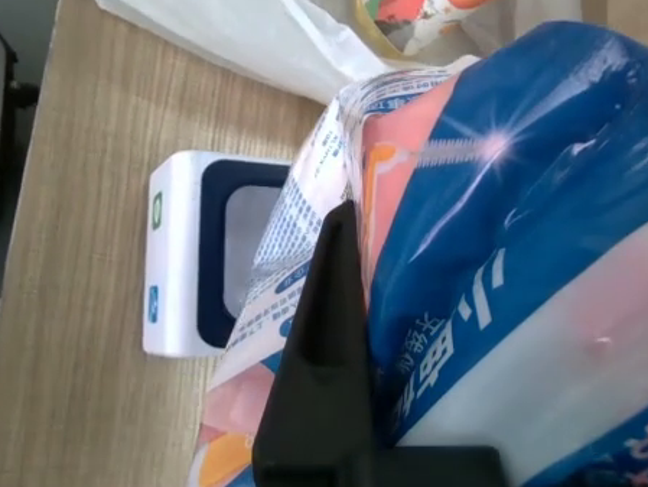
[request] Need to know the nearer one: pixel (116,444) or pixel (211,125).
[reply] Pixel (116,444).
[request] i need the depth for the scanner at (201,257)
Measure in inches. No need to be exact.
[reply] 8 inches.
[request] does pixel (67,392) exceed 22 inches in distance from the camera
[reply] No.
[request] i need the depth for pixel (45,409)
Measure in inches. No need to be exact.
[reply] 9 inches.
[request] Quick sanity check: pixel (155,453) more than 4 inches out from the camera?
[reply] Yes.
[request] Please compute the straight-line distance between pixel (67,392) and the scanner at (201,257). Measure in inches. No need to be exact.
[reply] 4 inches.
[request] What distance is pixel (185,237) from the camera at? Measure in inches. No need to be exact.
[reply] 8 inches.
